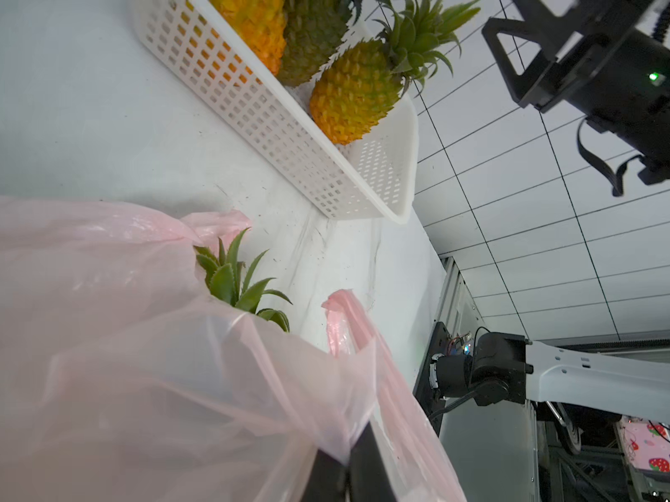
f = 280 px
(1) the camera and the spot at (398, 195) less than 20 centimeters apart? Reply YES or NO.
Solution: NO
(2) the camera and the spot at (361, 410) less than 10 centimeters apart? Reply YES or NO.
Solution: YES
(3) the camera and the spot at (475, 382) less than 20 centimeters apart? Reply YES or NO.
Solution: NO
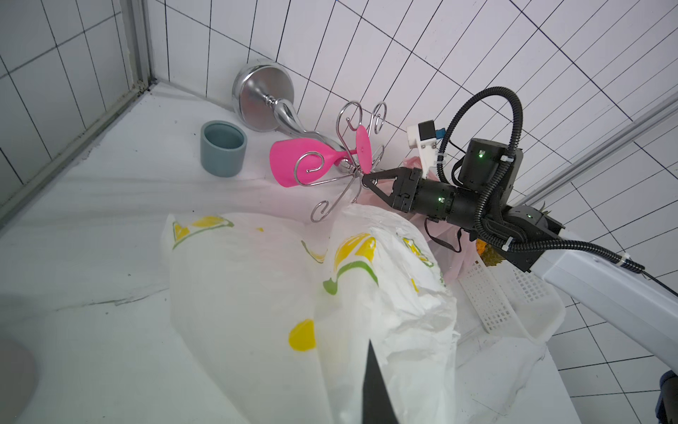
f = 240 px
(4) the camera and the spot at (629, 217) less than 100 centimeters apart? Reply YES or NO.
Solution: YES
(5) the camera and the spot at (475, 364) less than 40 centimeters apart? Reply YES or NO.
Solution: NO
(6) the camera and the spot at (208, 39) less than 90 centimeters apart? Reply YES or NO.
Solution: YES
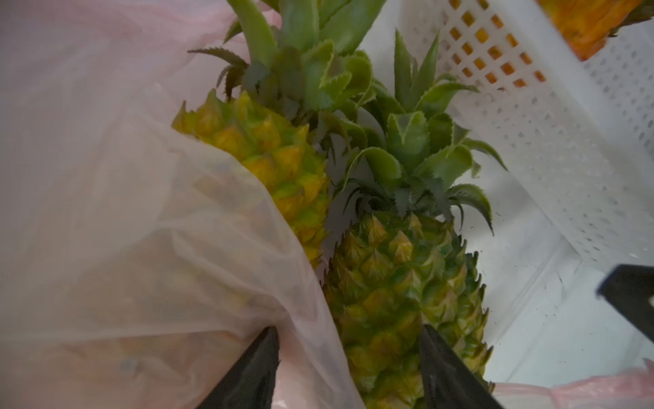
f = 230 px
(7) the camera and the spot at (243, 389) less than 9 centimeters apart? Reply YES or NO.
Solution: YES
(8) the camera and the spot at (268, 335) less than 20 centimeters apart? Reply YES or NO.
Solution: YES
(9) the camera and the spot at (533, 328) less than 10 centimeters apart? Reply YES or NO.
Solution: NO
